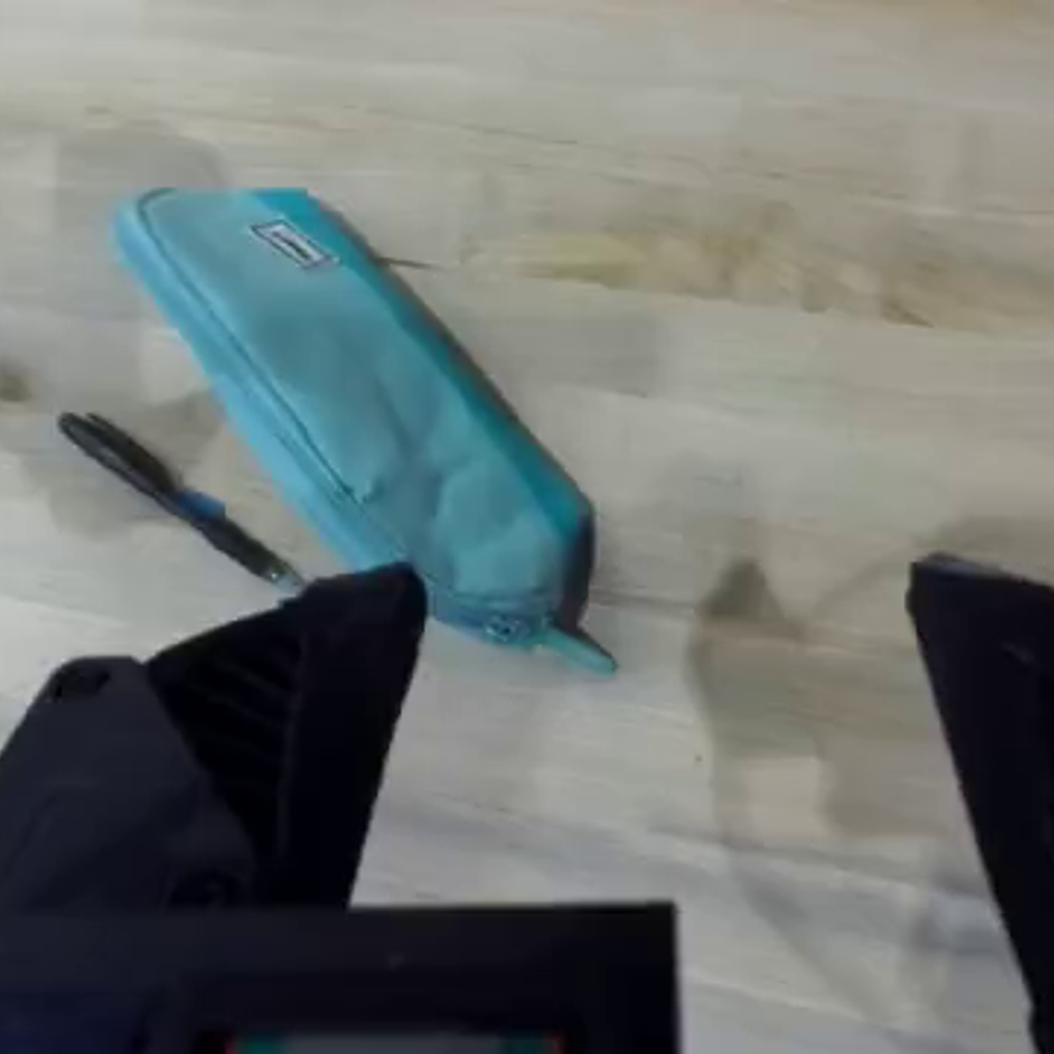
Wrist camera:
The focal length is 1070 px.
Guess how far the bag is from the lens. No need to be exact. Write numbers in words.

forty centimetres

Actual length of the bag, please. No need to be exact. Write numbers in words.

twenty-five centimetres

